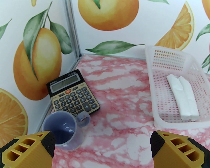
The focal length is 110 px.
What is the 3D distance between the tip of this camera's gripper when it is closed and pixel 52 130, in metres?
0.220

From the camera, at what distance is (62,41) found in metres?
0.475

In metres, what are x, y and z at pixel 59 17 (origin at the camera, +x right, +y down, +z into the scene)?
(-0.191, -0.301, 0.400)

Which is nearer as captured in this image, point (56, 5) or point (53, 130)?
point (53, 130)

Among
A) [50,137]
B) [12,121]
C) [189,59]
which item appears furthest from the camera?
[189,59]

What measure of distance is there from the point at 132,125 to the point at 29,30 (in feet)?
1.472

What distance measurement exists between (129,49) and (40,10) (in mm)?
454

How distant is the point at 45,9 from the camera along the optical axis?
299mm

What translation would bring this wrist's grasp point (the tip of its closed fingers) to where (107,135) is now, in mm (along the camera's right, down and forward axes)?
(21, 100, 201)

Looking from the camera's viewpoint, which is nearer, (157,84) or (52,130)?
(52,130)

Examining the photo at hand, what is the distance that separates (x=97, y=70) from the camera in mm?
483

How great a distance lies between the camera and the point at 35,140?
6.7cm

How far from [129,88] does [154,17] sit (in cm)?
34.0

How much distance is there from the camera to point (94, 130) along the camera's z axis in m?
0.306

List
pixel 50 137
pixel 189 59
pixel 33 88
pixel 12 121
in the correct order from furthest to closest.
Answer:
pixel 189 59, pixel 33 88, pixel 12 121, pixel 50 137

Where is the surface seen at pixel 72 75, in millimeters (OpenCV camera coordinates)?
(-113, -33, 415)

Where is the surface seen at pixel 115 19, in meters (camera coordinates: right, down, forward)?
(0.062, -0.295, 0.437)

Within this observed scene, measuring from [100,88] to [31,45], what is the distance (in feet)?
0.978

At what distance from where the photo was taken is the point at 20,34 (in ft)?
0.769

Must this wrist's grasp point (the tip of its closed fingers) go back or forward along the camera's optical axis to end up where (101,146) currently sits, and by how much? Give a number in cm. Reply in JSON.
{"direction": "forward", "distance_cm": 17.9}

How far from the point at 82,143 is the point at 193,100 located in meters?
0.414

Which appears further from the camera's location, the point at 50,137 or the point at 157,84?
the point at 157,84

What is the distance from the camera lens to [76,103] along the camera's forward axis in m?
0.351

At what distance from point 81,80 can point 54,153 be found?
0.918 feet

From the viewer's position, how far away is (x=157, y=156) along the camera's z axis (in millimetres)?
71

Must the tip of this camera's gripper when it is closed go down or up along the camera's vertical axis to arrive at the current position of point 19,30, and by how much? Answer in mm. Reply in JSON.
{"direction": "up", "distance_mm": 208}

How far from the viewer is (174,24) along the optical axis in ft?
1.171
